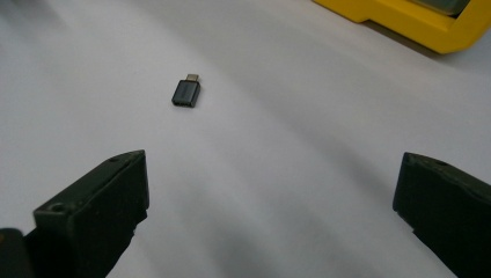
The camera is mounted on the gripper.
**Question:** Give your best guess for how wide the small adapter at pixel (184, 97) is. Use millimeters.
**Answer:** 16 mm.

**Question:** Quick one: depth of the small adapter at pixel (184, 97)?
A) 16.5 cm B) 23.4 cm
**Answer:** A) 16.5 cm

